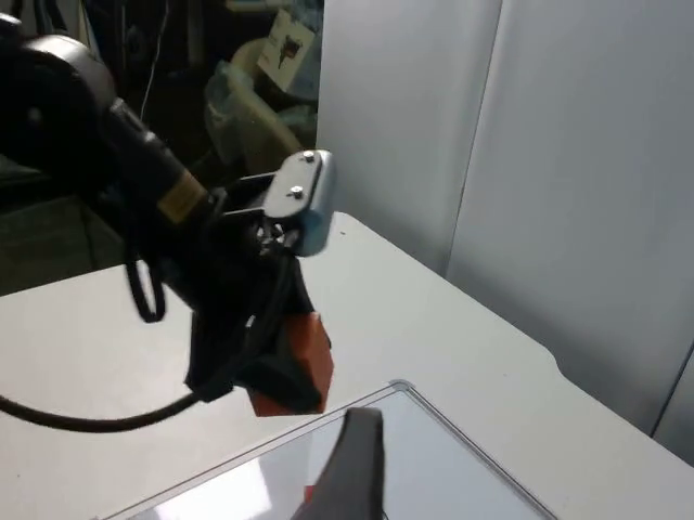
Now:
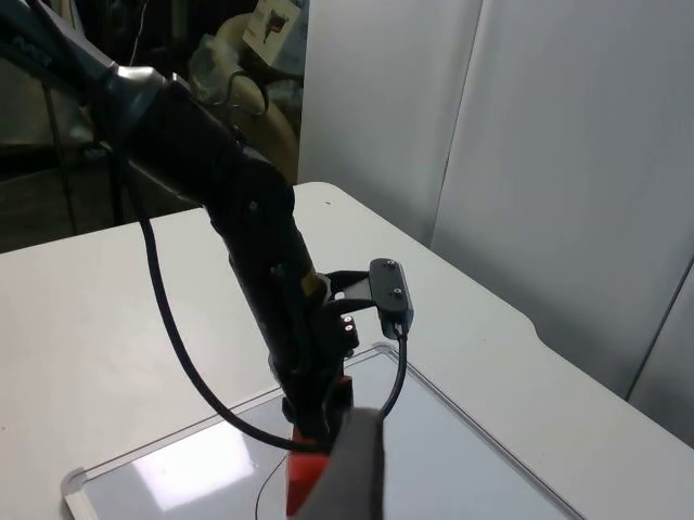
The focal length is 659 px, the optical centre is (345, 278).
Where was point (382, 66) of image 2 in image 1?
[396, 96]
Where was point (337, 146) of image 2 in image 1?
[352, 175]
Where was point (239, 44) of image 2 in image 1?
[253, 71]
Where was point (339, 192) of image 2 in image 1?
[354, 221]
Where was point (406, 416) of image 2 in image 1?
[425, 458]
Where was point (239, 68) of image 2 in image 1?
[254, 95]
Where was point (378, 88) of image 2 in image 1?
[393, 118]
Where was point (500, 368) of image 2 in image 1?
[521, 405]
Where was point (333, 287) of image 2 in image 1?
moved
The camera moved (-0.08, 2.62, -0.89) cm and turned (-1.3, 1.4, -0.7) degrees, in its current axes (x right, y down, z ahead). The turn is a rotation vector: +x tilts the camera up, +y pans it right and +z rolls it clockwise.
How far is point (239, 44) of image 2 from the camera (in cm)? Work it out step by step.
In image 1: (253, 71)
Lens distortion: small
Without the rotation = (253, 71) rotated by (1.3, -1.4, 0.7) degrees = (238, 52)
Shift in y = 52 − 44 = 8 px, too small to triangulate
Depth by eye ≈ 216.9 cm
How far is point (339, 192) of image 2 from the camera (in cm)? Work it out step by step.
In image 1: (354, 221)
Lens distortion: small
Without the rotation = (354, 221) rotated by (1.3, -1.4, 0.7) degrees = (339, 206)
Shift in y = 206 − 192 = 14 px
Pixels from centre = 206 − 278 = -72 px
Depth = (focal length × move down − pixels from centre × move ahead) ÷ shift = (659 × 2.62 − (-72) × (-0.89)) ÷ 14 = (1726.58 − 64.08) ÷ 14 = 1662.5 ÷ 14 = 118.8 cm
